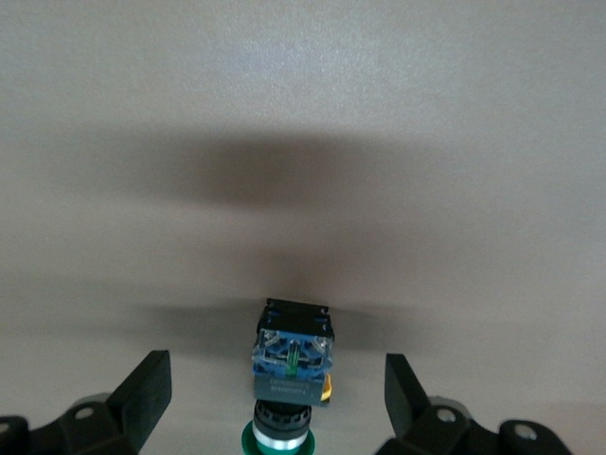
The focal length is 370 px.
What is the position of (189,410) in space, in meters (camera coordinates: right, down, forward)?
(-0.066, 0.104, 0.208)

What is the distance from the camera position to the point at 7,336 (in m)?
0.194

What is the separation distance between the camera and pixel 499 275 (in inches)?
7.19

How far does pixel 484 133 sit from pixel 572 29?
51mm

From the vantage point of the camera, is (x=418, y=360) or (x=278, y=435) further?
(x=418, y=360)

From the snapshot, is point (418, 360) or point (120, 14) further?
point (418, 360)

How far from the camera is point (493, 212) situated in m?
0.173

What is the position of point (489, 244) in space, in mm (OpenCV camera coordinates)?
(89, 7, 178)

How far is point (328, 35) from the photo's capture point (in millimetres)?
151

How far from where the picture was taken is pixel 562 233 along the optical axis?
17.6 centimetres

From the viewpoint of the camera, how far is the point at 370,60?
6.05 inches

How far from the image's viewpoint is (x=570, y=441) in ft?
0.700

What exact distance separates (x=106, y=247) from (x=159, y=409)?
8.4 cm

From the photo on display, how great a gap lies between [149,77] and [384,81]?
10.1 cm

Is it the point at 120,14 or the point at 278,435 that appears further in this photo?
the point at 278,435

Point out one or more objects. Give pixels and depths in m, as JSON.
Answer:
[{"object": "button", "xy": [289, 380], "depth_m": 0.168}]

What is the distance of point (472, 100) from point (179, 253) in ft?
0.499

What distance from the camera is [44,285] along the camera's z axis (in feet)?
0.608
